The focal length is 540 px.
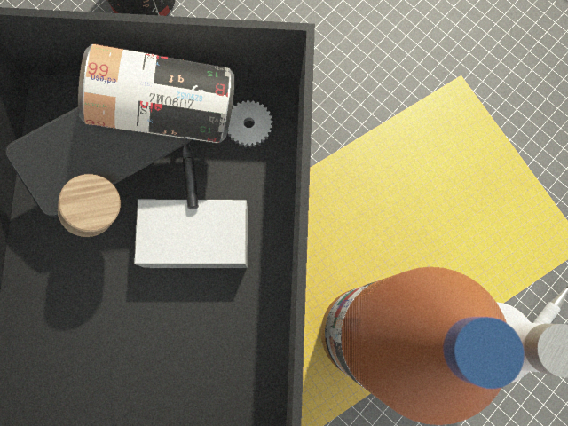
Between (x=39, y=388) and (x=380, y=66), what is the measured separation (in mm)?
476

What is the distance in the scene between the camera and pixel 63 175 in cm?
48.9

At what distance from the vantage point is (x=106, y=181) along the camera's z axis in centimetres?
46.2

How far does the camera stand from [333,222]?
0.56 meters

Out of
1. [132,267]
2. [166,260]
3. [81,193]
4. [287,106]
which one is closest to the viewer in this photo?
[81,193]

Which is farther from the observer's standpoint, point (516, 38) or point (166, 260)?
point (516, 38)

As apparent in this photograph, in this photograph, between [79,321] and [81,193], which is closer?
[81,193]

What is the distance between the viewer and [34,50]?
0.53 meters

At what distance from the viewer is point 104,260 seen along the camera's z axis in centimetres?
54.3

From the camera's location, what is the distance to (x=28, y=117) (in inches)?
22.41

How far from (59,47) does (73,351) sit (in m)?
0.29

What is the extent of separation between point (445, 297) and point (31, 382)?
42.0cm

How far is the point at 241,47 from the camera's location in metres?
0.50

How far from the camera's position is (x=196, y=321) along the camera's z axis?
0.53 m

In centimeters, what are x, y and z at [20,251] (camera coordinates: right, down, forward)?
(-26.2, 3.8, 54.3)

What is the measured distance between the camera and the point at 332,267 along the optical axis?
0.55 metres

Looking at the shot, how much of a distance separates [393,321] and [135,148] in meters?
0.31

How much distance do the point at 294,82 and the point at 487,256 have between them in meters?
0.27

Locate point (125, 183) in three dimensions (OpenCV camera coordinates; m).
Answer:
(-0.163, -0.031, 0.559)

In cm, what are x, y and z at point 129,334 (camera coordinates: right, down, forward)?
(-15.1, 11.8, 53.0)

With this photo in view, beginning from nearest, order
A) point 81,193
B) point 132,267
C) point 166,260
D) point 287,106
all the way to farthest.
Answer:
point 81,193, point 166,260, point 132,267, point 287,106

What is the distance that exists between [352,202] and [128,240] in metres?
0.23

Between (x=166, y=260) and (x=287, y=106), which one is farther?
(x=287, y=106)
